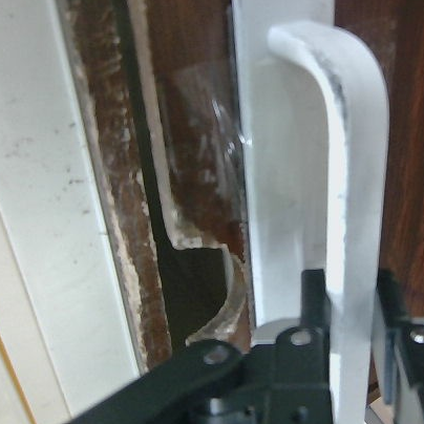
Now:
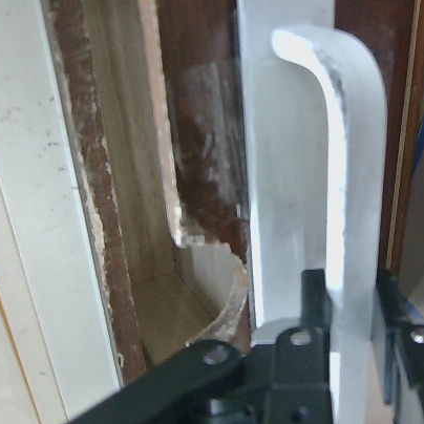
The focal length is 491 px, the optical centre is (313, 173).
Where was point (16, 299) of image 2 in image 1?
[34, 370]
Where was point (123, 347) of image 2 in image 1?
hidden
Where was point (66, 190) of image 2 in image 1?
[92, 237]
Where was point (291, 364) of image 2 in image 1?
on the gripper
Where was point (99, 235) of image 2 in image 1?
[134, 290]
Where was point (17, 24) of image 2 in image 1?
[23, 29]
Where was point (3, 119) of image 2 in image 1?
[10, 154]
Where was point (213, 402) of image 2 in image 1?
on the gripper
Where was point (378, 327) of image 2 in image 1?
moved
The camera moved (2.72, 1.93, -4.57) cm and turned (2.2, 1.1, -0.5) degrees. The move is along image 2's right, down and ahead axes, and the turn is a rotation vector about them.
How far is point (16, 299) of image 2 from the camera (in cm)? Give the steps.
In image 1: (34, 370)
Lens distortion: small
Without the rotation = (34, 370) rotated by (-2.2, -1.1, 0.5) degrees = (15, 392)
Shift in y = 392 - 299 = 93 px
Pixels from centre = 392 - 173 = 219 px
Depth = (focal length * move down - pixels from centre * move ahead) / shift = (491 * 1.93 - 219 * (-4.57)) / 93 = (947.63 - (-1000.83)) / 93 = 1948.46 / 93 = 21.0 cm
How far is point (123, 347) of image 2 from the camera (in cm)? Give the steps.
In image 1: hidden, so can't triangulate
Depth ≈ 24.0 cm
